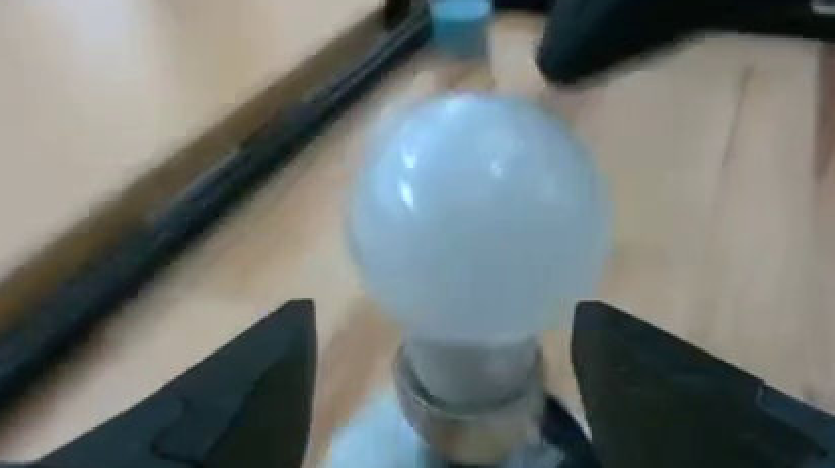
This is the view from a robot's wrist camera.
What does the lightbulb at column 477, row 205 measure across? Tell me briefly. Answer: Somewhere near 2.1 in.
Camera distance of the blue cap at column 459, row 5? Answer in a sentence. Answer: The camera is 20.6 in from the blue cap at column 459, row 5.
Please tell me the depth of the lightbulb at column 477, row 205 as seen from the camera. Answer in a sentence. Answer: It's roughly 4.9 in from the lens.
